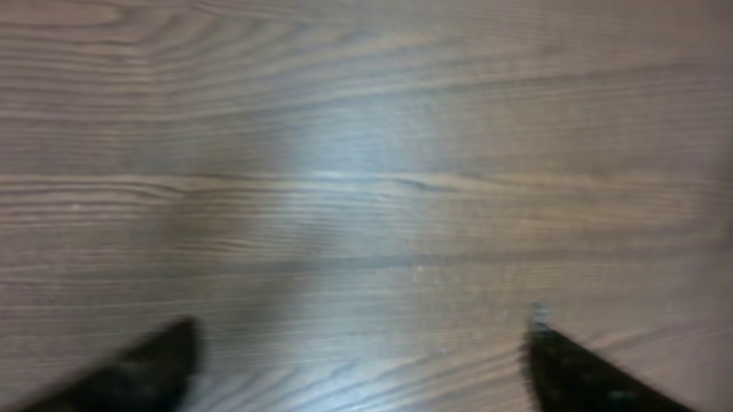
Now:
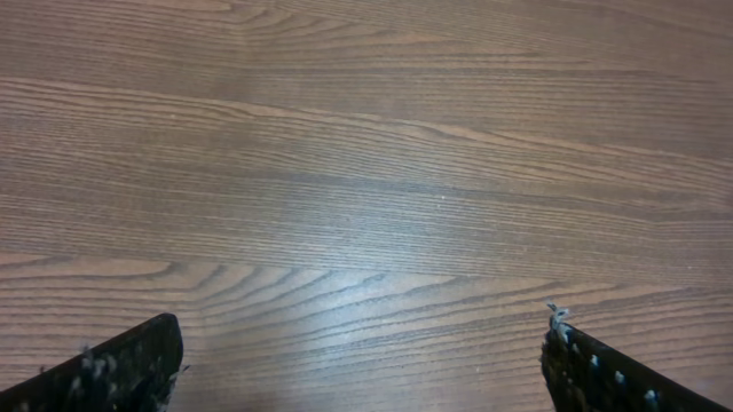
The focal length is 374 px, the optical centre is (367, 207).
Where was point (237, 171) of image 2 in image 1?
[175, 270]
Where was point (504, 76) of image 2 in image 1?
[508, 91]
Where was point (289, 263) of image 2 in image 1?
[251, 367]
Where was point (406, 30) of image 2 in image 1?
[381, 29]
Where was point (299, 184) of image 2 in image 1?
[252, 277]
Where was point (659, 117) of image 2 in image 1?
[685, 129]
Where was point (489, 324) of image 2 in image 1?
[459, 395]
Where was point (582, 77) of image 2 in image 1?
[606, 81]
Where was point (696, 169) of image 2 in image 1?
[708, 195]
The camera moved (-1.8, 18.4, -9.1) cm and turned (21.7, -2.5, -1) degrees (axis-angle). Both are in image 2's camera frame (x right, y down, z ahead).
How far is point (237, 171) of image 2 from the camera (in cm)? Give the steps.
In image 1: (175, 270)
Lens distortion: small
Without the rotation = (175, 270) rotated by (-21.7, 2.5, 1) degrees = (166, 426)
Disparity in y = 426 - 171 = 255 px
Pixels from centre = 426 - 207 = 219 px
Depth = (focal length × move down - pixels from centre × move ahead) / disparity = (374 × 18.4 - 219 × (-9.1)) / 255 = (6881.6 - (-1992.9)) / 255 = 8874.5 / 255 = 34.8 cm
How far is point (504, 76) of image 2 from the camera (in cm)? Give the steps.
In image 1: (508, 91)
Lens distortion: small
Without the rotation = (508, 91) rotated by (-21.7, 2.5, 1) degrees = (522, 238)
Disparity in y = 238 - 76 = 162 px
Pixels from centre = 238 - 207 = 31 px
Depth = (focal length × move down - pixels from centre × move ahead) / disparity = (374 × 18.4 - 31 × (-9.1)) / 162 = (6881.6 - (-282.1)) / 162 = 7163.7 / 162 = 44.2 cm
